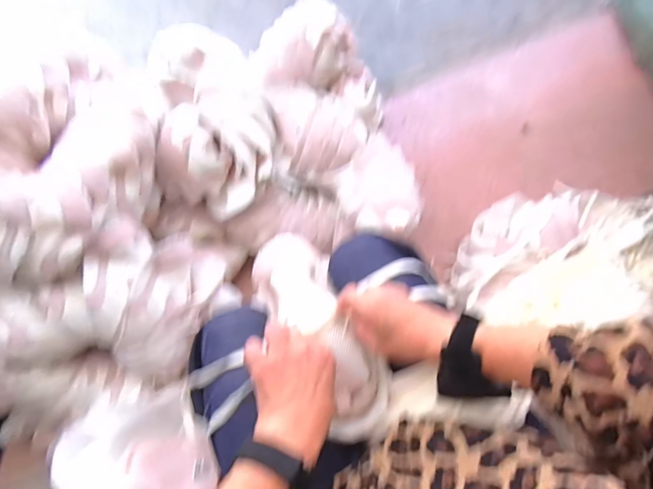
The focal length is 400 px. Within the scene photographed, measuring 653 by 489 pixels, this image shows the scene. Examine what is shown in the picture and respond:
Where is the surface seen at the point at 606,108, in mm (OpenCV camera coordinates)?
(711, -347, 937)

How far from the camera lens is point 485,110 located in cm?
100.6

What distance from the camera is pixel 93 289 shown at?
678mm

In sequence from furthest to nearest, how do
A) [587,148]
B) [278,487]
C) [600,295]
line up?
[587,148]
[600,295]
[278,487]

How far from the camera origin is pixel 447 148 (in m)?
0.990

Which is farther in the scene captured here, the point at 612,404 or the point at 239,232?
the point at 239,232

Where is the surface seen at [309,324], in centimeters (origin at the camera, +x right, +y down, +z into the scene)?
(-1.9, 9.5, 47.7)

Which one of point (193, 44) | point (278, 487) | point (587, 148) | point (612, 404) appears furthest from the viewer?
point (587, 148)

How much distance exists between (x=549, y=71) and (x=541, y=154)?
23.4 centimetres

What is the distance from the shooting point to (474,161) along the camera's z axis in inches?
38.66

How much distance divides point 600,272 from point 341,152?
1.829ft

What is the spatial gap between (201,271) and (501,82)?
0.890 m

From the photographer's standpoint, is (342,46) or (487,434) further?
(342,46)

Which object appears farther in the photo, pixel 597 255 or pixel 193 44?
pixel 193 44

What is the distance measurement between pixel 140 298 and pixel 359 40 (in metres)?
0.924

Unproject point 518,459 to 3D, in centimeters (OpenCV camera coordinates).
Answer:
(14.6, 16.3, 28.6)

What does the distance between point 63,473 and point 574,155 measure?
3.717 feet

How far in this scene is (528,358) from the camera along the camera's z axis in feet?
0.989

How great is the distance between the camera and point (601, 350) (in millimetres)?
267

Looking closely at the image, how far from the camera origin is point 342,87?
852 mm

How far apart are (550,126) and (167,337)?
0.997 metres

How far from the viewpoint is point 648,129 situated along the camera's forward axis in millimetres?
905

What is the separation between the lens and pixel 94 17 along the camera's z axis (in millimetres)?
1291
